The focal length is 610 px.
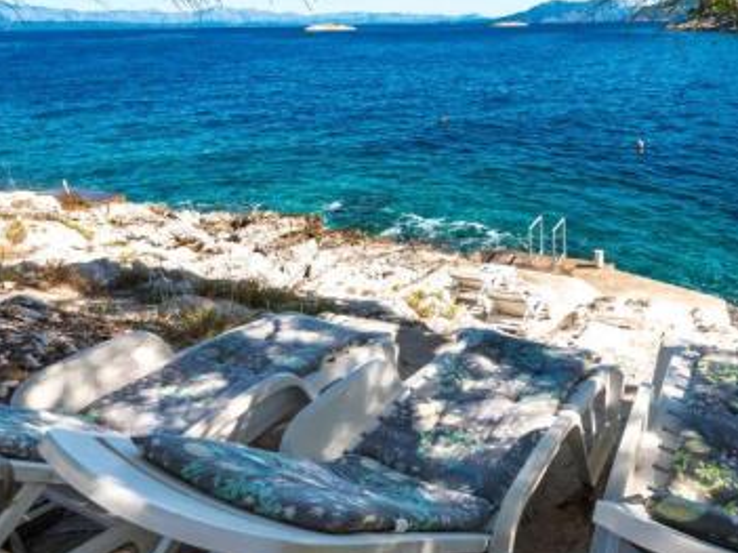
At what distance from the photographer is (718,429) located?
252cm

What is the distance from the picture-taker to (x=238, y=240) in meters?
11.6

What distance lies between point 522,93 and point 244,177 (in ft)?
80.2

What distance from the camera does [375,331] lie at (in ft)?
13.5

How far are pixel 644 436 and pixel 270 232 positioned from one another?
10593mm

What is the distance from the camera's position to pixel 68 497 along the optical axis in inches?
96.9

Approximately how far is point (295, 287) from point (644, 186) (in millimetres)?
12374

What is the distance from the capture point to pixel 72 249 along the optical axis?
9.37 meters

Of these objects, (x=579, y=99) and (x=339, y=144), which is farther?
(x=579, y=99)

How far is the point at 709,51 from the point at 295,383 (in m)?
72.0

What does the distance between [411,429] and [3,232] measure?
864 cm

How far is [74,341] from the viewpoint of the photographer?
16.2ft

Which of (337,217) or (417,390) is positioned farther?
(337,217)

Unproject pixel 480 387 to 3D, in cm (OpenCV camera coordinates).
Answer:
(59, 58, 312)

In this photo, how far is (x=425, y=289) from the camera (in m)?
8.19

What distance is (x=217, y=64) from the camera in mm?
67431

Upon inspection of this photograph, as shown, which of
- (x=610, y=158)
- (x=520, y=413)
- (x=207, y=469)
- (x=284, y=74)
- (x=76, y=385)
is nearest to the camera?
(x=207, y=469)

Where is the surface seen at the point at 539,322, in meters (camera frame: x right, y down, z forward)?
(1.96, 0.53, 6.77)

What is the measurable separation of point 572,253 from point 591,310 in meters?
4.79

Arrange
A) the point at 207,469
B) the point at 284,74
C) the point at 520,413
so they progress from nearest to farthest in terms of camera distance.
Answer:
the point at 207,469
the point at 520,413
the point at 284,74

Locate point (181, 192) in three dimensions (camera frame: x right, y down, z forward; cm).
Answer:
(-506, -229, 1890)

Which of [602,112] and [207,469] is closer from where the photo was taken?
[207,469]

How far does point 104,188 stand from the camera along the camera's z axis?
20.1 metres
